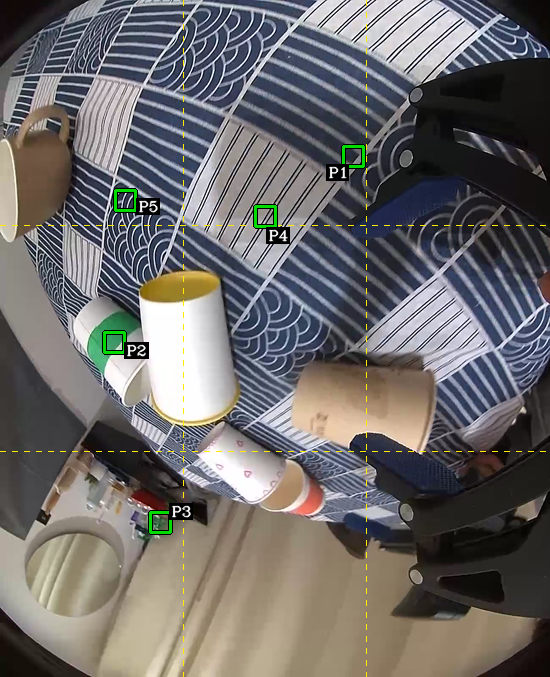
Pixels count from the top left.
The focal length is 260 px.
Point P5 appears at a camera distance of 15.2 cm.
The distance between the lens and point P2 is 18.6 cm.
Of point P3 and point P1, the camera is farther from point P3.
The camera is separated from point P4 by 14.1 cm.
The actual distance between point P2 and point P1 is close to 21.7 cm.
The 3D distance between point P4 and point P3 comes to 145.0 cm.
